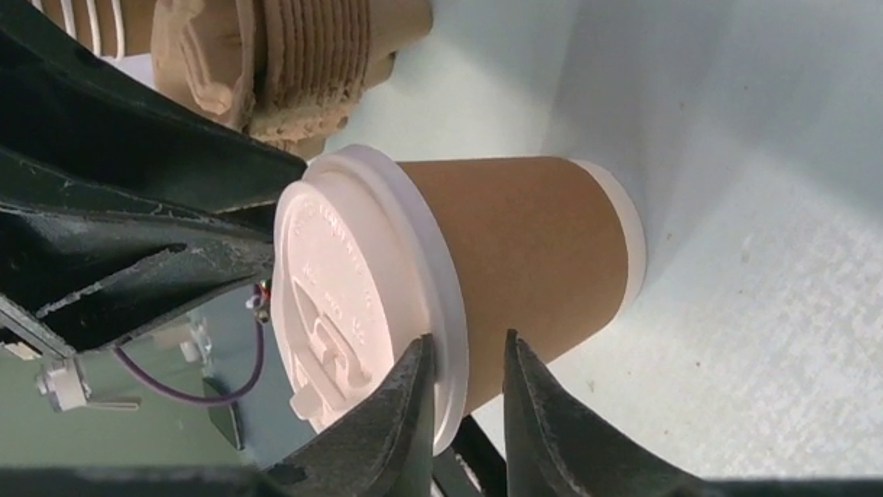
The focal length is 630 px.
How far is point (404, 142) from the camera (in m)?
0.32
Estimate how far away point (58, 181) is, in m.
0.17
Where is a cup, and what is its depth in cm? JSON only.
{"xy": [462, 251], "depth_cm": 15.7}
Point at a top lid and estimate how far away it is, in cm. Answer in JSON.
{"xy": [364, 273], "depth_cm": 15.1}
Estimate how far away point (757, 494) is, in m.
0.03
